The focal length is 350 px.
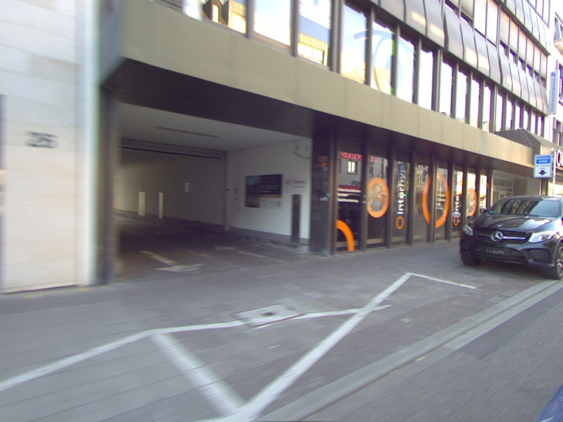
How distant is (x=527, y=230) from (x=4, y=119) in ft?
29.6

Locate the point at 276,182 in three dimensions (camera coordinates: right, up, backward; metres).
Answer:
(-0.14, 0.82, -10.44)

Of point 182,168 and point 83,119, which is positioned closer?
point 83,119

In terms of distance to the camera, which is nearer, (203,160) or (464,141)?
(464,141)

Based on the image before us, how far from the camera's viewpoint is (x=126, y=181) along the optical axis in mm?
22900

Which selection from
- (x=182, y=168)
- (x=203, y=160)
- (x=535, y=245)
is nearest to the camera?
(x=535, y=245)

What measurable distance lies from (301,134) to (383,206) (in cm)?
320

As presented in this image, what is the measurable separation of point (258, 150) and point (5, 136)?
7201 millimetres

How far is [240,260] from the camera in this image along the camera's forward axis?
25.7 ft

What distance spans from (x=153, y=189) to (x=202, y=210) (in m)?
5.97

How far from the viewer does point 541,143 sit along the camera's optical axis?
45.5 feet

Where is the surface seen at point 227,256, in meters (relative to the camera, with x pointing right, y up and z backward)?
(-1.27, -1.03, -8.33)

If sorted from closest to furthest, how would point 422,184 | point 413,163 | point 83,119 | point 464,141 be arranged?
point 83,119 < point 464,141 < point 413,163 < point 422,184

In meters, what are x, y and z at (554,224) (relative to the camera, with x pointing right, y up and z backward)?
(5.64, -0.27, -6.99)

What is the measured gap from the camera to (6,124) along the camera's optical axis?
480 centimetres

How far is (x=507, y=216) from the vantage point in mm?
7500

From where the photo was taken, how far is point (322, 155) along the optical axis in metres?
8.91

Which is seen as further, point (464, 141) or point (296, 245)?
point (464, 141)

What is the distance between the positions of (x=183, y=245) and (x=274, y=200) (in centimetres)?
286

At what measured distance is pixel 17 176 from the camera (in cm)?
489

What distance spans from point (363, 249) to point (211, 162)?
7.05 meters

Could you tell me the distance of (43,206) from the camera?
16.8ft

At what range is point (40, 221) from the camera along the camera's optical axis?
508 cm
